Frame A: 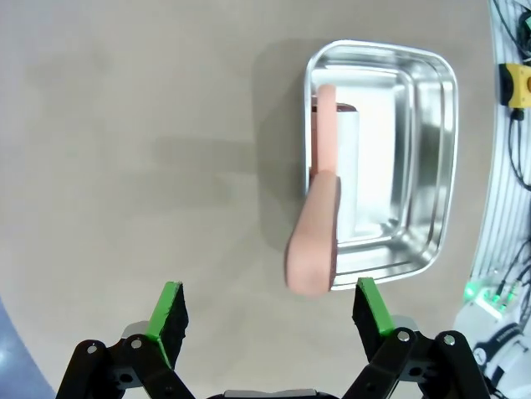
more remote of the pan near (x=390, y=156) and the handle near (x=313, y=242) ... The pan
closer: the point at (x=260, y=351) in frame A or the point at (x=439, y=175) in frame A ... The point at (x=439, y=175) in frame A
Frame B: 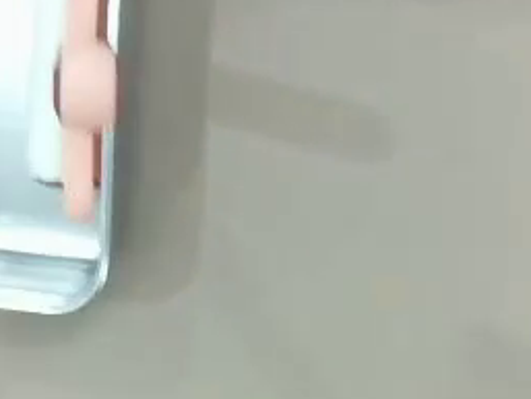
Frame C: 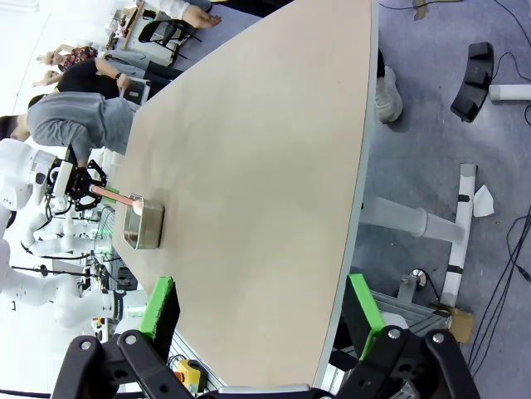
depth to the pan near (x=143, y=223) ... 25.1 inches
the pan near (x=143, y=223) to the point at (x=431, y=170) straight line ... 39.8 inches
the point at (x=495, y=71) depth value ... 32.7 inches
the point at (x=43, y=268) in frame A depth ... 9.7 inches
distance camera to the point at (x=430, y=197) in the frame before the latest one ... 13.6 inches
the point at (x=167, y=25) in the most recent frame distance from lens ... 128.6 inches
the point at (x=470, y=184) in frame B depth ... 13.4 inches
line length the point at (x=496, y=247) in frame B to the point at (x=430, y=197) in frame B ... 1.6 inches
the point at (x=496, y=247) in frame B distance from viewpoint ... 13.5 inches
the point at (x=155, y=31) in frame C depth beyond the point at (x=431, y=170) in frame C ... 87.5 inches
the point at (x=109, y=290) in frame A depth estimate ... 10.4 inches
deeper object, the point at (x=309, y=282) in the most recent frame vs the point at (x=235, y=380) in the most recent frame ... The point at (x=235, y=380) in the most recent frame
